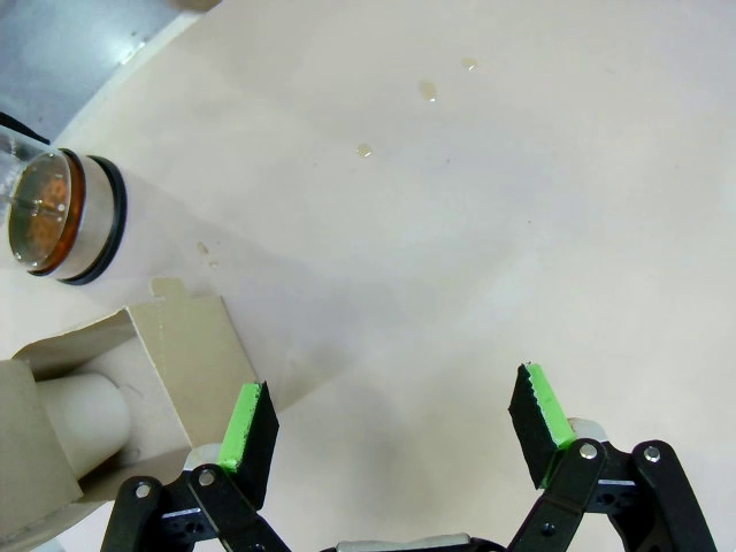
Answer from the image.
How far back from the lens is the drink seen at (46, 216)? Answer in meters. ~0.20 m
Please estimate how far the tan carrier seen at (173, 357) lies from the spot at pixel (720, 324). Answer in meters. ~0.32 m
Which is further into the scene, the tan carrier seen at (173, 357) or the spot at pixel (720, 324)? The spot at pixel (720, 324)
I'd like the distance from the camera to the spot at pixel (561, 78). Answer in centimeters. ~23 cm
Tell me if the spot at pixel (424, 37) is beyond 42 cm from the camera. Nope
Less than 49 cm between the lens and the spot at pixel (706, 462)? Yep
